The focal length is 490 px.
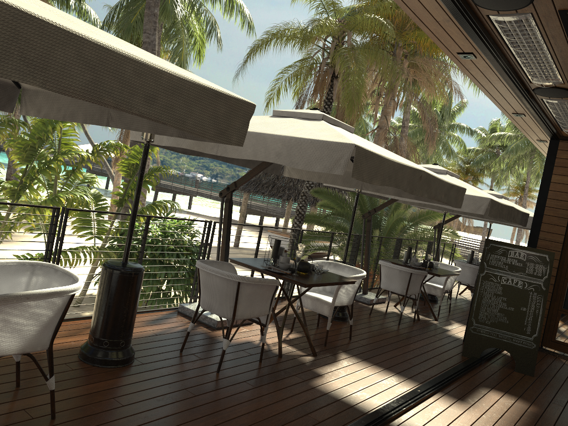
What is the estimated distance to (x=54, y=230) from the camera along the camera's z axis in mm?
4049

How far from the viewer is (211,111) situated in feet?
6.93

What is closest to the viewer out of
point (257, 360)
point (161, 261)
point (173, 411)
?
point (173, 411)

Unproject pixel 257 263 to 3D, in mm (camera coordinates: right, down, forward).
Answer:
(-254, 575, 4748)

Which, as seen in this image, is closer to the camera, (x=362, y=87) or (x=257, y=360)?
(x=257, y=360)

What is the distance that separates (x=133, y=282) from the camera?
3.59 m

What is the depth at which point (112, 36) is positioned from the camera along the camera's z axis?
218 centimetres

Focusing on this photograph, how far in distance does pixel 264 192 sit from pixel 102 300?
65.5ft

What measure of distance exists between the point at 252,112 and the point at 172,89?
1.58 ft

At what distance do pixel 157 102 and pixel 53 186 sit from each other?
9734 mm

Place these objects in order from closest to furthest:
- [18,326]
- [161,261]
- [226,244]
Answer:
1. [18,326]
2. [226,244]
3. [161,261]

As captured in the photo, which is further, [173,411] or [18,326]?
[173,411]

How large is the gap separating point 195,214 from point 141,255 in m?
40.8

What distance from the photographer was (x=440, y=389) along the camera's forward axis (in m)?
4.43

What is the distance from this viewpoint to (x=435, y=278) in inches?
330

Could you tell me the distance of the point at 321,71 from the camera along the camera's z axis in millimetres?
13731

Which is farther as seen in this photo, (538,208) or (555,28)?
(538,208)

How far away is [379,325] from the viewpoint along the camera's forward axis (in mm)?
6417

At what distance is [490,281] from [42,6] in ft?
17.9

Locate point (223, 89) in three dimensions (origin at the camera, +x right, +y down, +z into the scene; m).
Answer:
(-0.27, -0.52, 2.23)

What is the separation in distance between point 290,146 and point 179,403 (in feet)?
6.10

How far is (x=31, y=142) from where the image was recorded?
801cm

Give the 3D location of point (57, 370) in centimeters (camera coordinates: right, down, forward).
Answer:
(-153, 113, 333)
